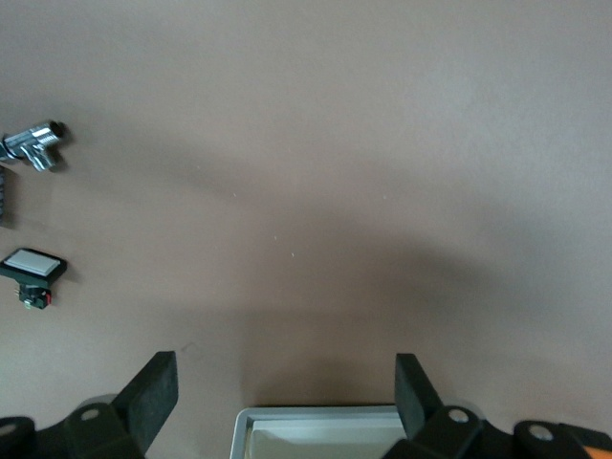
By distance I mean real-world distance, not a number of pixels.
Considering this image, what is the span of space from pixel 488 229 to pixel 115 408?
14.25 inches

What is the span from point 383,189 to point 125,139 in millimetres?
248

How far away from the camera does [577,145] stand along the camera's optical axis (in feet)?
1.126

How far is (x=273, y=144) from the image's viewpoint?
344mm

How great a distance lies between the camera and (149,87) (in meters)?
0.325

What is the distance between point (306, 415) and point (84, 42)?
17.76 inches

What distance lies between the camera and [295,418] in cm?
45.3

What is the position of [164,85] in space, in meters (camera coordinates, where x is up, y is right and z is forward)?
(0.130, -0.127, 0.325)

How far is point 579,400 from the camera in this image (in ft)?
1.524

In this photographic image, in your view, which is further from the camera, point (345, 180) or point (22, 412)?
point (22, 412)

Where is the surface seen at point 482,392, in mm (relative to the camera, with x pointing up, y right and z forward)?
(-199, 217, 460)

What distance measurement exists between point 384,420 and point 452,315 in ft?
0.522

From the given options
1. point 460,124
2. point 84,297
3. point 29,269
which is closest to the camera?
point 460,124

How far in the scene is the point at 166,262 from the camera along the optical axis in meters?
0.392

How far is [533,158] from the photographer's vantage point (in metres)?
0.348

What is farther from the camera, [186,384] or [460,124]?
[186,384]

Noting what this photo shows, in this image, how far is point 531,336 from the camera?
0.427m
